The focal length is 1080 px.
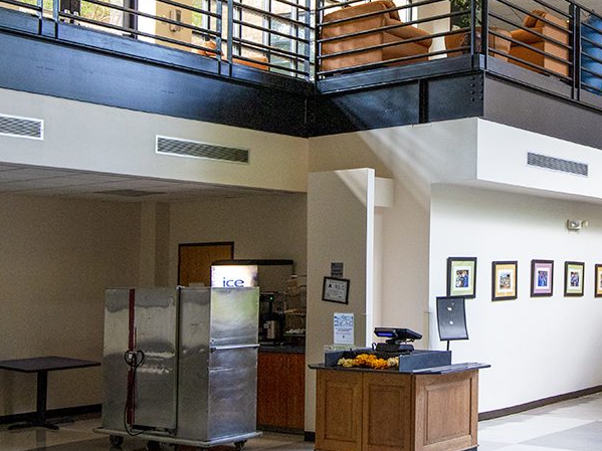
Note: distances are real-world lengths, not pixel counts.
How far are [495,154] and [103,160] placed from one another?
3943 mm

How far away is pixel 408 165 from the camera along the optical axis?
10870 millimetres

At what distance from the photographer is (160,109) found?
9.55 metres

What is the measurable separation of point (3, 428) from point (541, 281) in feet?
21.6

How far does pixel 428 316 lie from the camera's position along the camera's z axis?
1097 cm

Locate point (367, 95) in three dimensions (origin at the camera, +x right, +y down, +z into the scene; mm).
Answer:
(685, -1351, 11132)

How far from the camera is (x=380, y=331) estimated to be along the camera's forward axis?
9.56 metres

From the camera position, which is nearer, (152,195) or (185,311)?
(185,311)

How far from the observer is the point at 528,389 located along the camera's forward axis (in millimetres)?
13143

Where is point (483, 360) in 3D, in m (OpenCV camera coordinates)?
(2.03, 1.49, 12.16)

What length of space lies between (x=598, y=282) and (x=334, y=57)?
5840mm

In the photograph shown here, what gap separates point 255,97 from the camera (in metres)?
10.8

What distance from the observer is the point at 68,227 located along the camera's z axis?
12439mm

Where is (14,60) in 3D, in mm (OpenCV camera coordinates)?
(-2241, -1289, 8287)

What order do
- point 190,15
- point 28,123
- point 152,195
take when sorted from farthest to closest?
point 190,15 > point 152,195 > point 28,123

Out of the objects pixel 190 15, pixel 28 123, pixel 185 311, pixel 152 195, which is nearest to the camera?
pixel 28 123

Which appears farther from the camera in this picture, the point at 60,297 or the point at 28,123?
the point at 60,297

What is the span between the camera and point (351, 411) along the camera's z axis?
9198mm

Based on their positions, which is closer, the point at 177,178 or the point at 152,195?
the point at 177,178

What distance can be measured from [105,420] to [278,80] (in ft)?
12.4

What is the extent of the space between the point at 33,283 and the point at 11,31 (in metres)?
4.49

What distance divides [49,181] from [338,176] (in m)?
2.82

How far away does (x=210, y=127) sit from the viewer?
33.3 ft
